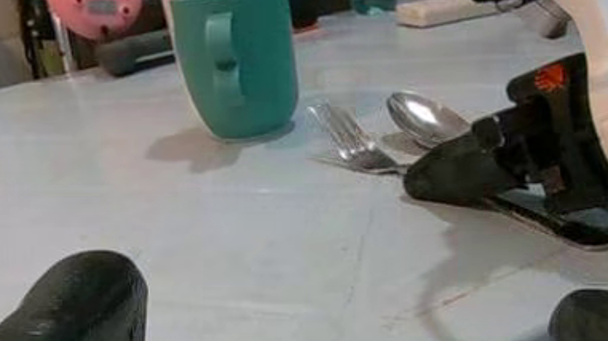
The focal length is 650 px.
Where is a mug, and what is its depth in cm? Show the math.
Position in the image: (232, 29)
Edge pixels: (181, 69), (292, 56)
Apparent size = √((292 − 181)² + (69 − 56)²) = 112 px
Physical size ≈ 7.2 cm
Depth = focal length × physical size / apparent size = 650 × 7.2 / 112 = 41.8 cm
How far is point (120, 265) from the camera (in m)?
0.10
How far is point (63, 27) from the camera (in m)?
0.80
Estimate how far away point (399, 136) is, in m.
0.40
